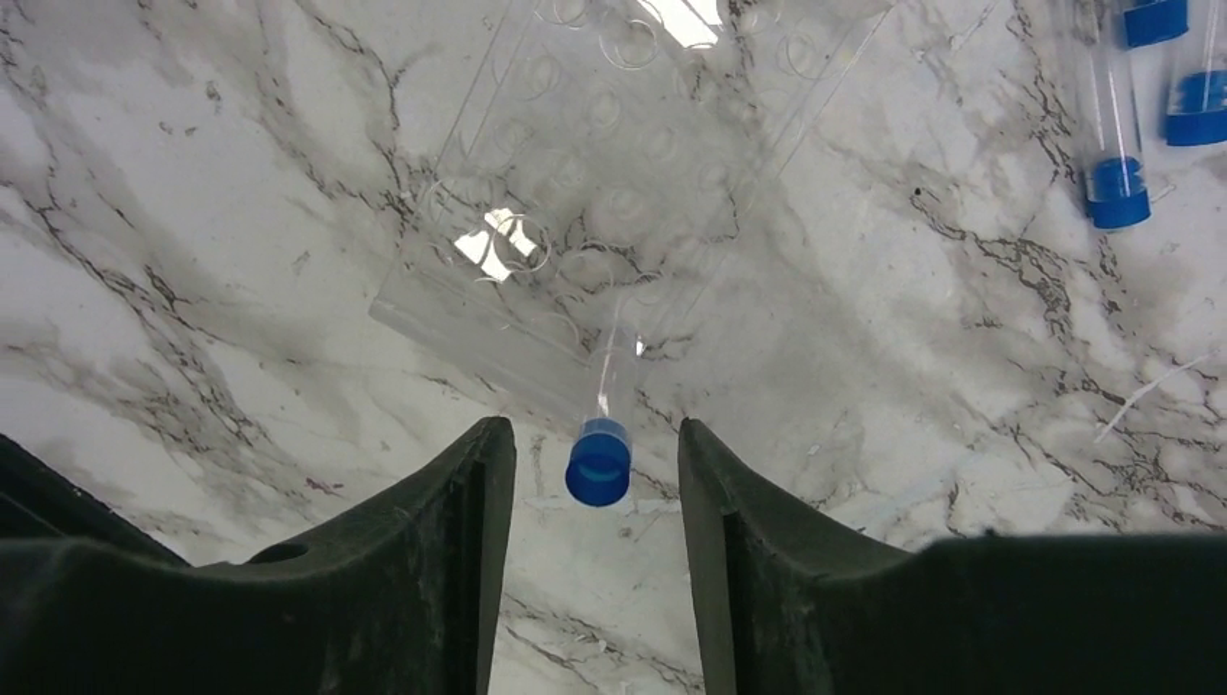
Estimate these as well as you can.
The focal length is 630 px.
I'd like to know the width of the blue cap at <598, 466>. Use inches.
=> 0.5 in
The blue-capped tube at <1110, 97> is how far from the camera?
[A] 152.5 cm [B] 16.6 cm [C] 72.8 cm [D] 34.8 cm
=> [B] 16.6 cm
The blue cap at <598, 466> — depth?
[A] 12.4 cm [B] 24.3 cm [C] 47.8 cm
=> [A] 12.4 cm
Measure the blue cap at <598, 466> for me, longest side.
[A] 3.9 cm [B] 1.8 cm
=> [B] 1.8 cm
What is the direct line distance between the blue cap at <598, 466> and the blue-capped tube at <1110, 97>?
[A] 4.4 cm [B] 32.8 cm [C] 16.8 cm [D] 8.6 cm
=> [C] 16.8 cm
